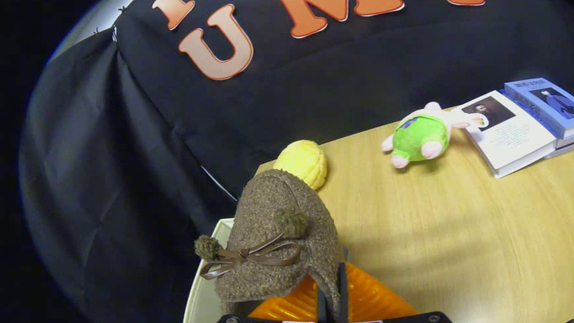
Operator: So how far is the brown woolly bow-tied shoe @ [277, 245] from the spot at pixel [202, 296] in mm? Roughly is fine. Number only.
Robot: 265
Operator: Which sits closer to the camera, the brown woolly bow-tied shoe @ [277, 245] or the spot at pixel [406, 190], in this frame?
Robot: brown woolly bow-tied shoe @ [277, 245]
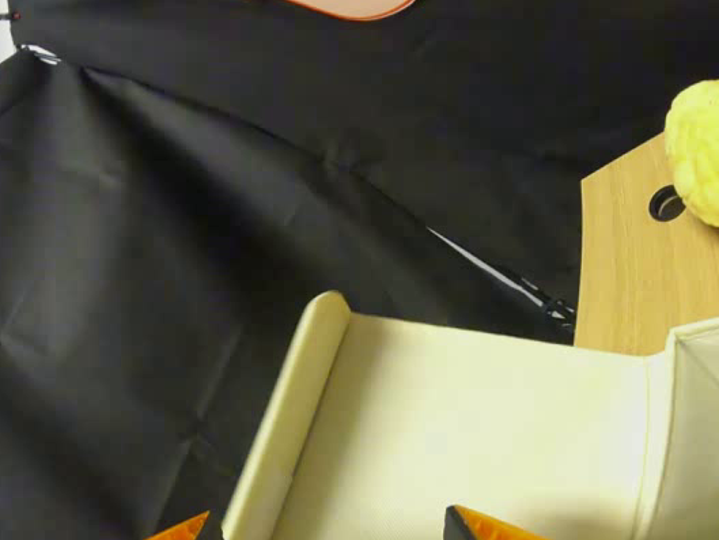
Operator: So how far is the spot at pixel [65, 306] from the spot at pixel [204, 167] in mm? Roughly is fine. Number only.
Robot: 397
Operator: Which sits closer to the camera, the spot at pixel [204, 167] or the spot at pixel [65, 306], in this frame?
Robot: spot at pixel [65, 306]
